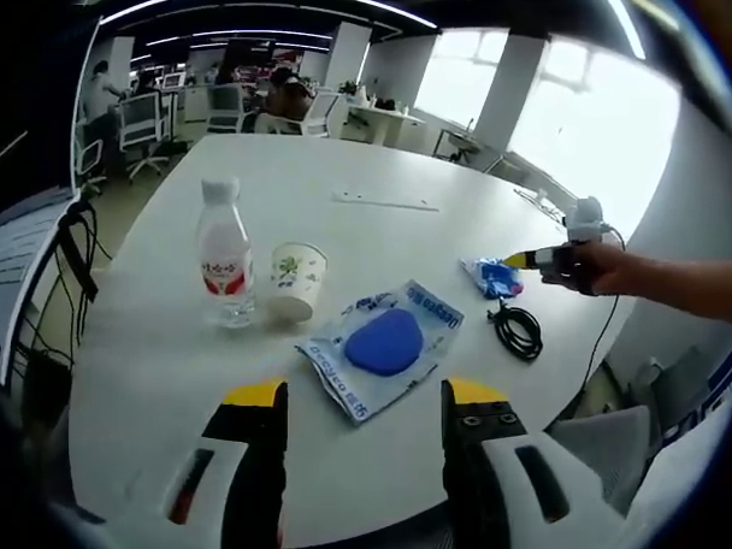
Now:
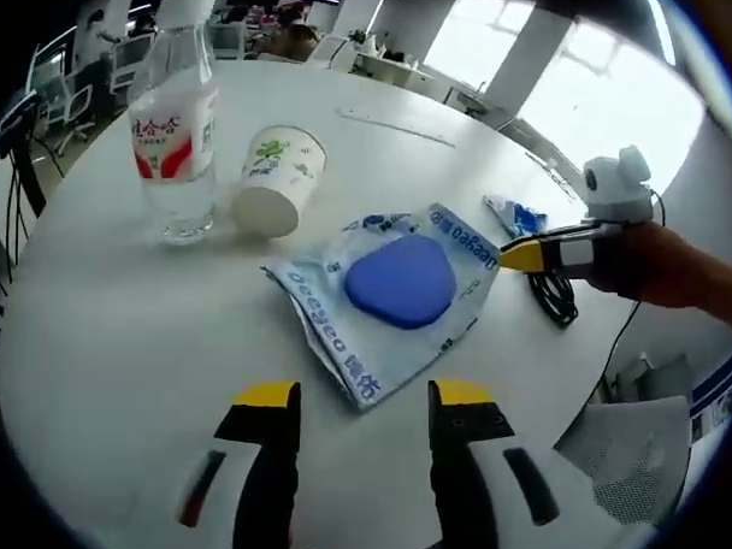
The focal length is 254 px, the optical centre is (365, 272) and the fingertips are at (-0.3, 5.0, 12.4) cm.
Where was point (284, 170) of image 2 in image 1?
[300, 282]
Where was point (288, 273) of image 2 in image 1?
[310, 347]
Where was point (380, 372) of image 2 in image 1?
[367, 402]
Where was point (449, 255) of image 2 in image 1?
[419, 321]
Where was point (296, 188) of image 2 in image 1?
[309, 293]
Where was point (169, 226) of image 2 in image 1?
[222, 314]
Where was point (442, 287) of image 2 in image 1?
[412, 345]
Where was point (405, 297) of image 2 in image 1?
[385, 355]
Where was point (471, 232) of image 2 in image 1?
[437, 301]
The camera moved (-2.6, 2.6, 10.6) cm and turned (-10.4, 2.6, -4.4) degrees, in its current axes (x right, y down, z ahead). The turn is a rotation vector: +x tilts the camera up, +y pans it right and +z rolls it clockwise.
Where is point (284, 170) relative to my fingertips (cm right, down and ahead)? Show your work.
Same point in image 1: (300, 282)
Lens distortion: too large to triangulate
Depth by eye ≈ 15.8 cm
Right of the camera ≈ -5.5 cm
Down from the camera ≈ -7.0 cm
From the fingertips = (right, down, depth) − fingertips = (-5.5, -7.0, 15.8) − (-0.3, 5.0, 12.4) = (-5.2, -12.0, 3.4) cm
Between the fingers? no
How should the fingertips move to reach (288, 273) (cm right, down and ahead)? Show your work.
Same point in image 1: (310, 347)
Lens distortion: too large to triangulate
Depth by eye ≈ 14.8 cm
Right of the camera = (x − centre x) × depth / focal length = (288 − 365) × 14.8 / 254 = -4.5 cm
Down from the camera = (y − centre y) × depth / focal length = (273 − 272) × 14.8 / 254 = 0.1 cm
From the fingertips = (right, down, depth) − fingertips = (-4.5, 0.1, 14.8) − (-0.3, 5.0, 12.4) = (-4.2, -4.9, 2.4) cm
Between the fingers? no
